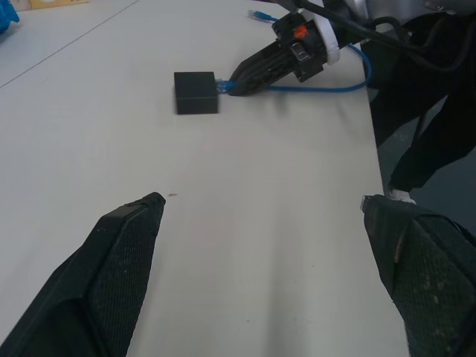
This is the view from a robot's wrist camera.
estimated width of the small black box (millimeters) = 40
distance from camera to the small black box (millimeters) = 289
